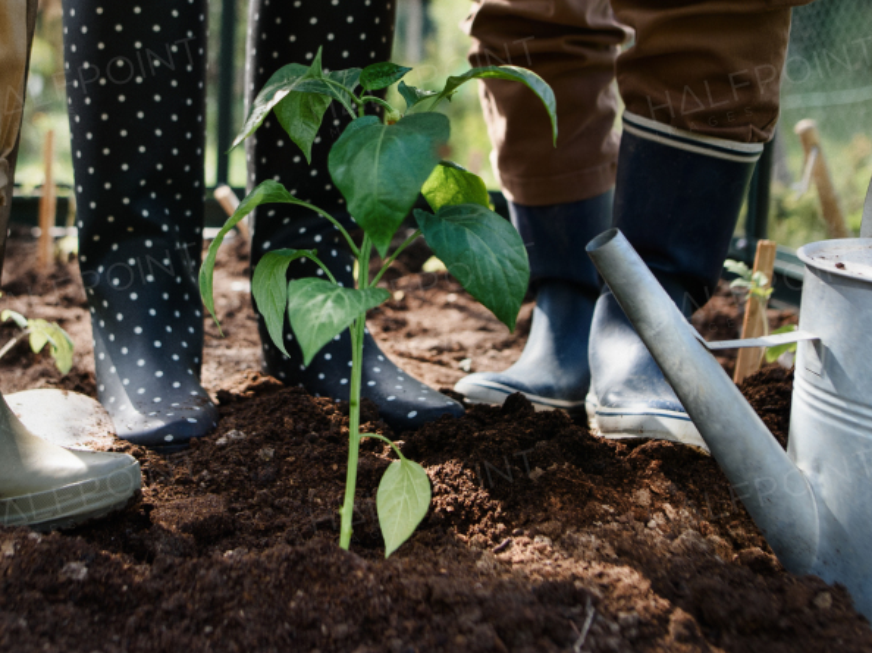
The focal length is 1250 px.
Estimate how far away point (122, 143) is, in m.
1.042
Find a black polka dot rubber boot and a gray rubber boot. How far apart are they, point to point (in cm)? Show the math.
Black polka dot rubber boot: pixel (138, 170), depth: about 105.1 cm
Gray rubber boot: pixel (677, 253), depth: about 99.6 cm
Gap across the image: about 44.2 cm
Depth gap = 105.1 - 99.6 = 5.5 cm
Total distance = sqrt(gap across the image^2 + depth gap^2) = sqrt(44.2^2 + 5.5^2) = 44.5 cm
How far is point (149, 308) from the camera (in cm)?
105.3
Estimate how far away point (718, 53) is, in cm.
96.7
